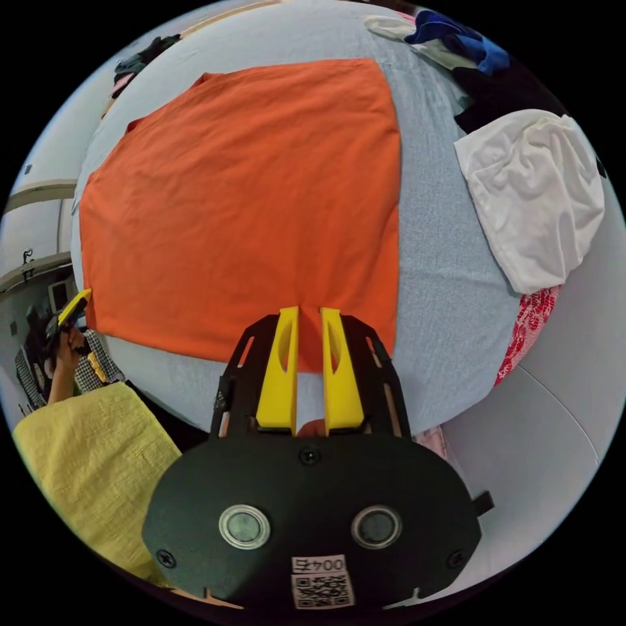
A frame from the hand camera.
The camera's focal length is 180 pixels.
Question: What depth would a depth sensor at the camera report for the light blue bed sheet at [450, 294]? Tell me briefly.
Answer: Roughly 20.2 centimeters.

Question: the depth at pixel [201, 329]? Tell me briefly.
Answer: Roughly 24.4 centimeters.

Question: i need the depth for pixel [253, 234]
Tell me briefly.
Answer: About 19.7 centimeters.

Question: Depth reading at the orange t-shirt at [242, 201]? Tell me briefly.
Answer: The orange t-shirt at [242, 201] sits about 18.5 centimeters away.

